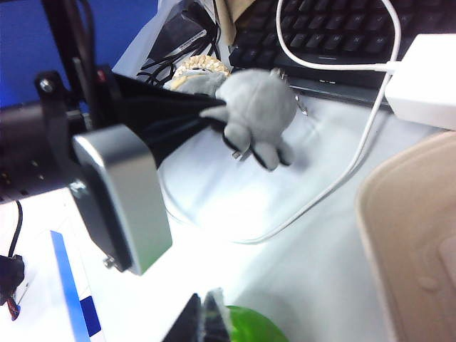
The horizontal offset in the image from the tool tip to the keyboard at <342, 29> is 3.7 inches right.
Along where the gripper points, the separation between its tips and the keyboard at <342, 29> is 9.0 inches.
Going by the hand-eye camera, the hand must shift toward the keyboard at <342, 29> up.
